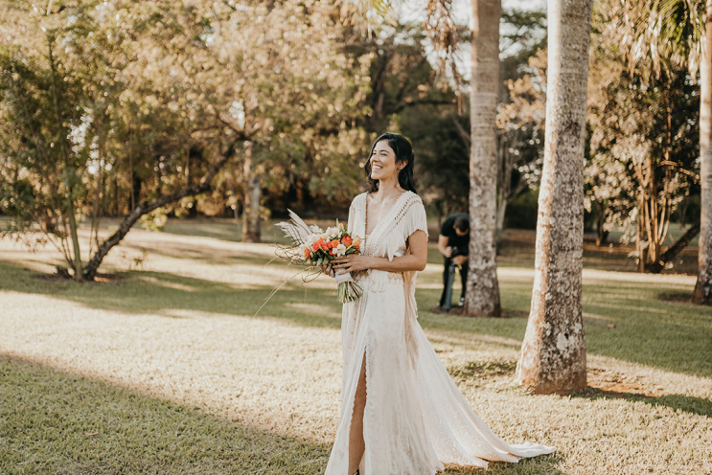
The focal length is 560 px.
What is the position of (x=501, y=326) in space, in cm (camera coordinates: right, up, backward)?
(246, -150, -959)

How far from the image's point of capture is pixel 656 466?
170 inches

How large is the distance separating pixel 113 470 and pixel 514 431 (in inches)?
129

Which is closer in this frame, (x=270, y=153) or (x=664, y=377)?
(x=664, y=377)

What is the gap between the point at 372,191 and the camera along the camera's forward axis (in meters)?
3.91

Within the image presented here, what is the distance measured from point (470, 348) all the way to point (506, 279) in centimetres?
923

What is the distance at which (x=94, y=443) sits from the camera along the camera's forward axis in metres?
4.45

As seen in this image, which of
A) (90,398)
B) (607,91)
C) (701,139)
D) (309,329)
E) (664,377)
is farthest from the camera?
(607,91)

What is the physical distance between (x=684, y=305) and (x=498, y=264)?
9214 millimetres

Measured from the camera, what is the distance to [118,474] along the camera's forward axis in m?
3.98

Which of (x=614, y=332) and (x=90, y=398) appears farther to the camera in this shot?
(x=614, y=332)

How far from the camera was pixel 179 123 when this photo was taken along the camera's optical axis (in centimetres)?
1281

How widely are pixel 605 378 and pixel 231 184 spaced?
2264 cm

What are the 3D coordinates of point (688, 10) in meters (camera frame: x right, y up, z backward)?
(5.83, 3.99, -9.99)

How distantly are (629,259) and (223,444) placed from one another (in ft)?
75.9

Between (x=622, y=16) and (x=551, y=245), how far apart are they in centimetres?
810

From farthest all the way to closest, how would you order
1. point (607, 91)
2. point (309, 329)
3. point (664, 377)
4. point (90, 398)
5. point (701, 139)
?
point (607, 91), point (701, 139), point (309, 329), point (664, 377), point (90, 398)

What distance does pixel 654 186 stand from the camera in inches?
701

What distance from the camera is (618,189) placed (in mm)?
18735

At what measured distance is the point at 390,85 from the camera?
2914cm

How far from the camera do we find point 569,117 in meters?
6.00

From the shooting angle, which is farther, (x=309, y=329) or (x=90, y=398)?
(x=309, y=329)

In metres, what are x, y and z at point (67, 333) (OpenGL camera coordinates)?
(-4.18, -1.39, -8.09)
